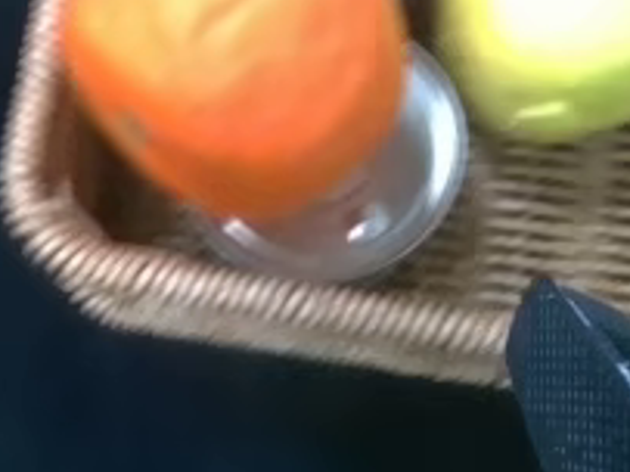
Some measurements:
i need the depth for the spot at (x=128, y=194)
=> Approx. 279mm.
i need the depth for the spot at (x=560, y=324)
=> Approx. 125mm.
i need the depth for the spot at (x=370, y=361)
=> Approx. 283mm.
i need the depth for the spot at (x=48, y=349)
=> Approx. 280mm.
